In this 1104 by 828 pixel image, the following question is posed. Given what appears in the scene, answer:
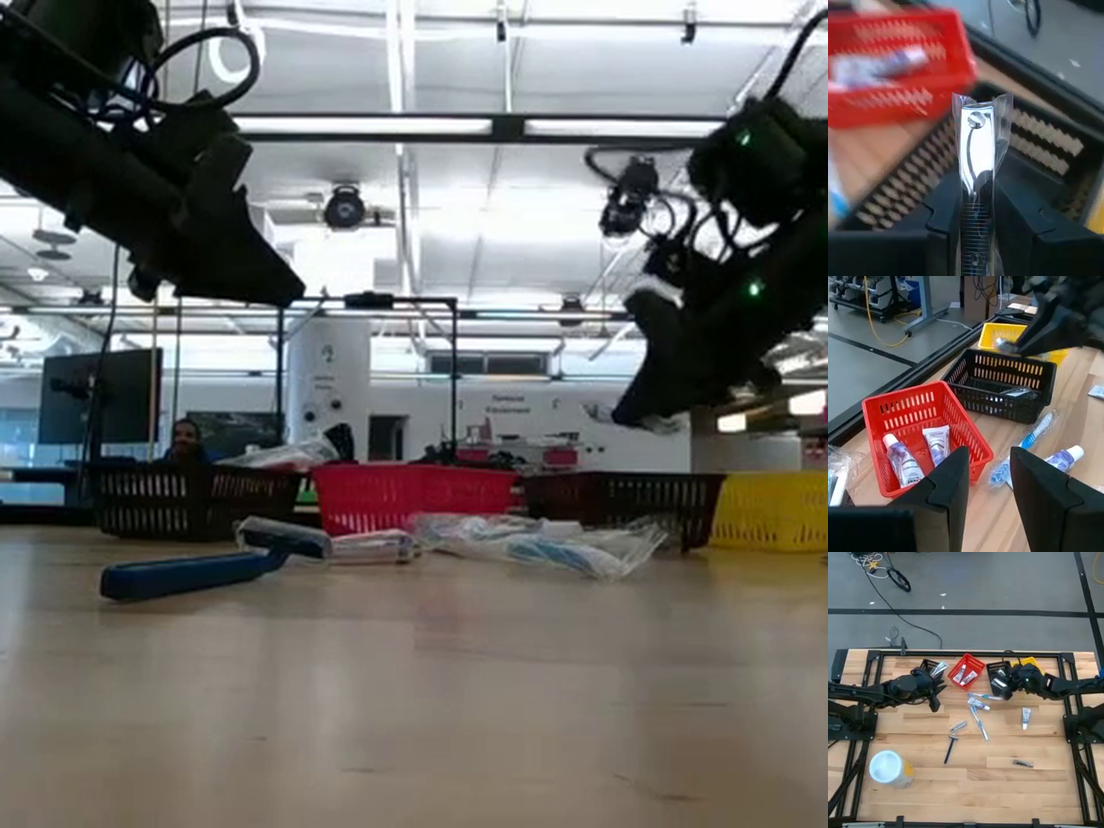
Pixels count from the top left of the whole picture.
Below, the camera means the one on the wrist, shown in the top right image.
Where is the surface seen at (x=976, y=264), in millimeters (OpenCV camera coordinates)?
(4, 47, 92)

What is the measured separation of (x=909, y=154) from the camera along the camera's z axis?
155mm

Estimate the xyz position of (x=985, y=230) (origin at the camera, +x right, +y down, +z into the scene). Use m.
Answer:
(0.007, 0.035, 0.093)

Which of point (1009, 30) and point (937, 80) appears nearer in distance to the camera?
point (937, 80)

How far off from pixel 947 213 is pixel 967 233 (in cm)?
2.8

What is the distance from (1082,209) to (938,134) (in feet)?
0.33

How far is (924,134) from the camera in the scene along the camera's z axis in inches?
6.37

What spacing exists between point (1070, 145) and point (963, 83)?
0.305 ft

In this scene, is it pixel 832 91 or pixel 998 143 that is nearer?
pixel 998 143

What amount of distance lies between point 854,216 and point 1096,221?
13.3 centimetres

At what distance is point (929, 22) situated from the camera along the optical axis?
0.26 m

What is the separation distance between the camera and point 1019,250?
0.238 feet

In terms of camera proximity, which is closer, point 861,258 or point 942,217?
point 861,258

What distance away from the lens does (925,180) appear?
0.586 feet

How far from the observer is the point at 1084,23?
182.6 cm

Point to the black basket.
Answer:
(1058,165)

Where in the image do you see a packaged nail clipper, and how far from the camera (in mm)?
(974, 165), 103 mm

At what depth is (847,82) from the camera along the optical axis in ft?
0.78

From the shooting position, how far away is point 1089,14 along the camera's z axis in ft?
6.26
